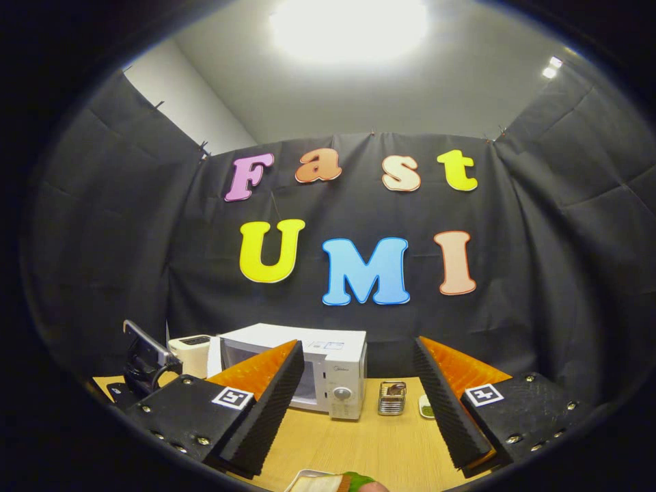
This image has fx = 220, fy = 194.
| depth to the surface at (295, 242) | 36.6 in |
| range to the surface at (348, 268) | 33.6 in |
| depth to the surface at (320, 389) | 16.3 in |
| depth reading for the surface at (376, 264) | 32.9 in |
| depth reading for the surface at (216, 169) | 46.7 in |
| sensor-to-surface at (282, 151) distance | 44.6 in |
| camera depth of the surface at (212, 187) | 44.9 in |
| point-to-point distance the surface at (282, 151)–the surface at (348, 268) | 33.2 in |
